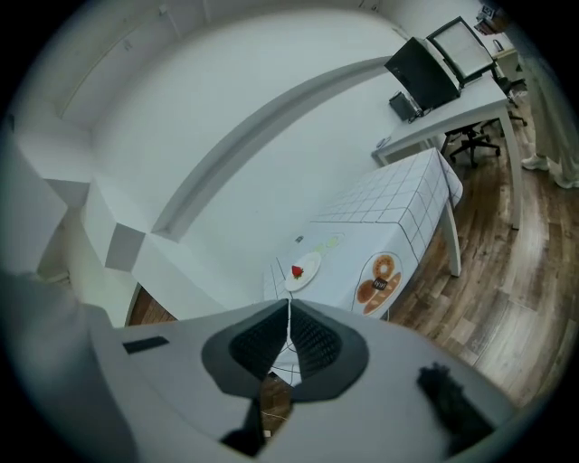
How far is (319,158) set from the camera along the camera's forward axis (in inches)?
34.16

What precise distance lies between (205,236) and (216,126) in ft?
2.51

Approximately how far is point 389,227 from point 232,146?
0.97m

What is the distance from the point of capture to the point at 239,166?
2.691ft

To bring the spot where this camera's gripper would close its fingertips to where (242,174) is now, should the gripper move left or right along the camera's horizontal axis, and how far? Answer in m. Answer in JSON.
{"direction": "left", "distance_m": 0.304}

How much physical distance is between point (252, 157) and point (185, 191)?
0.51 metres

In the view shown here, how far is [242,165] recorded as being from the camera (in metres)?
0.82

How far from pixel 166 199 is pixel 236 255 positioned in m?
0.62

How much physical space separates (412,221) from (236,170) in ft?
3.06

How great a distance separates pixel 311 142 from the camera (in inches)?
33.52

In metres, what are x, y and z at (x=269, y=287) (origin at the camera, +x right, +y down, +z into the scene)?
(-0.097, 0.262, 0.613)

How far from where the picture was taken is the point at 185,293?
2.385ft

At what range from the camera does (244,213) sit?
86.0 cm

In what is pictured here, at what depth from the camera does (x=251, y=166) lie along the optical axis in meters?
0.83

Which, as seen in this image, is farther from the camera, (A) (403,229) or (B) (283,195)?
(B) (283,195)

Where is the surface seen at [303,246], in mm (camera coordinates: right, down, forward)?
(68, 74, 667)

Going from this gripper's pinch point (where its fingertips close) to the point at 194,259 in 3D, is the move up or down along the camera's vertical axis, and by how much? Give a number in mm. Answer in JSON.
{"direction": "down", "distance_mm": 152}

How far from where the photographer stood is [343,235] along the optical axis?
0.45 metres

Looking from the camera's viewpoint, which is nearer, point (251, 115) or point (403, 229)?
point (403, 229)

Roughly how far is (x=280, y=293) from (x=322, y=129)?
3.539 feet

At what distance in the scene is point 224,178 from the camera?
819 millimetres

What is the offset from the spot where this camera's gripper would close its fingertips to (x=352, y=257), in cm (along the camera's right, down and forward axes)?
(17.1, 1.4, 22.9)

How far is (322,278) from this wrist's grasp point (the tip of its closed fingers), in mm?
291

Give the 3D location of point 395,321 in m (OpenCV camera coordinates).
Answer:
(0.546, 0.463, 0.522)
